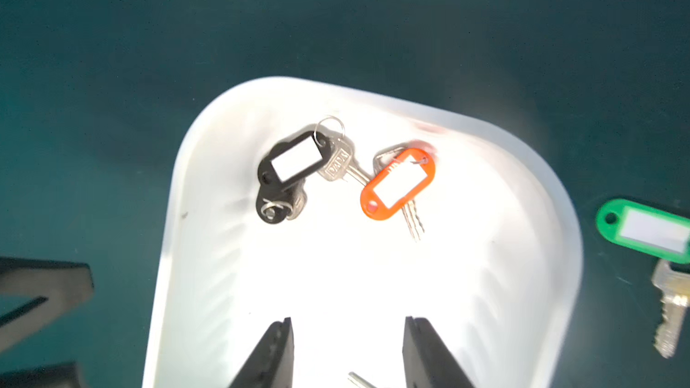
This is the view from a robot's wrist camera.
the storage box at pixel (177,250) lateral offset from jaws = Left 73 mm.
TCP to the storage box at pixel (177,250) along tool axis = 45 mm.
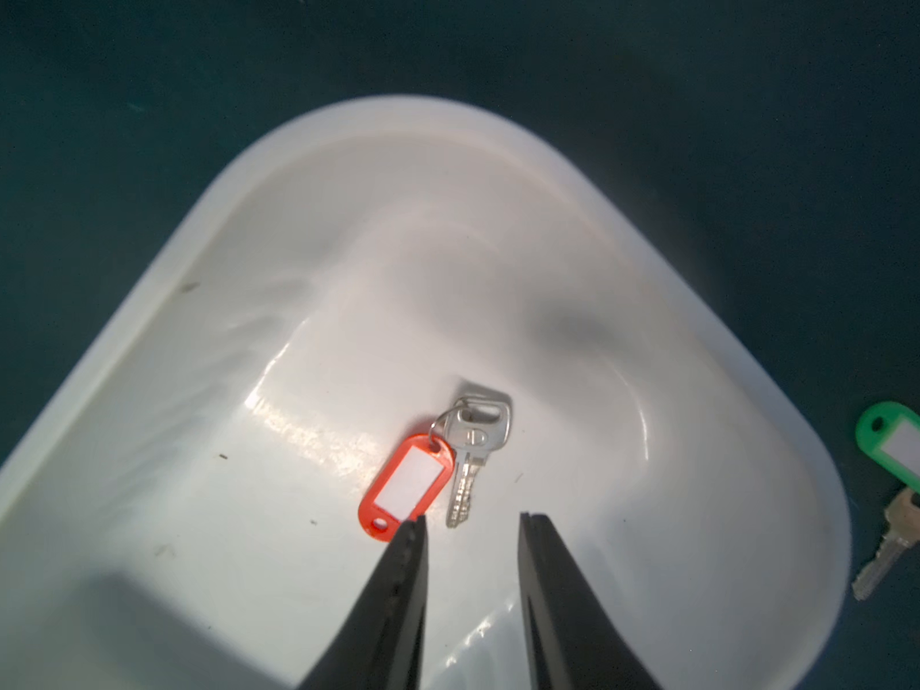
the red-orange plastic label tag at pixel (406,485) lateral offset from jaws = Left 23 mm.
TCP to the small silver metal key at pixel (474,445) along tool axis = 51 mm.
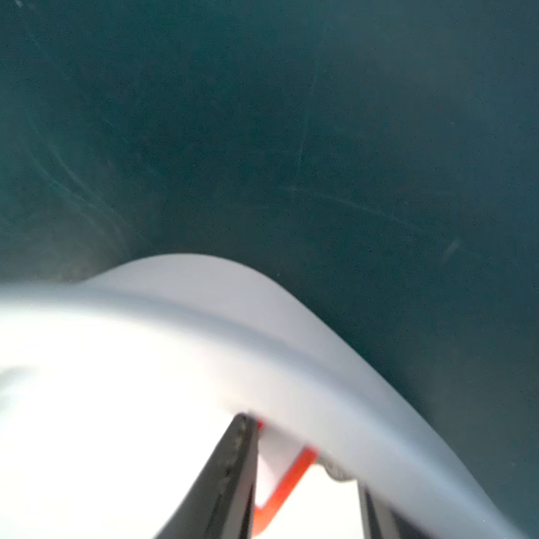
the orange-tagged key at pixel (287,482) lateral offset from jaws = Left 3 mm.
